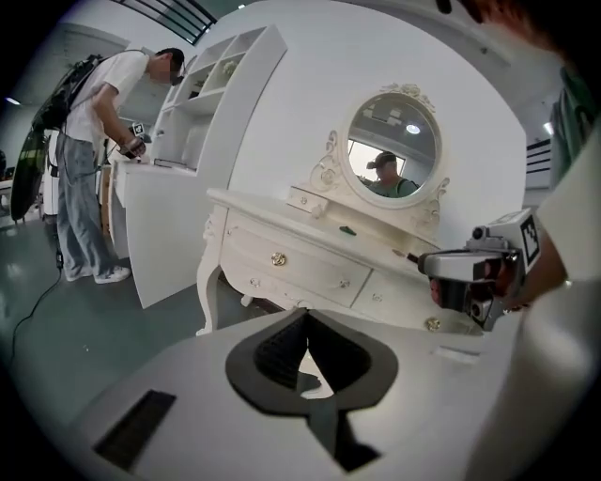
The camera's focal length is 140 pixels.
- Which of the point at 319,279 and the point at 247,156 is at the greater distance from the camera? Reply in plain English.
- The point at 247,156, by depth.
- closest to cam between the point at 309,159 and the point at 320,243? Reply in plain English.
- Pretty sure it's the point at 320,243.
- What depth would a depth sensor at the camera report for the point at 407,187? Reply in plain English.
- Somewhere near 0.545 metres.
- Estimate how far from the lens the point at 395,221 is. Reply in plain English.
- 0.576 metres from the camera.
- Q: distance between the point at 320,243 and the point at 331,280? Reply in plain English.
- They're about 0.095 metres apart.
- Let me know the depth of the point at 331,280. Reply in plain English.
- The point at 331,280 sits about 0.325 metres away.
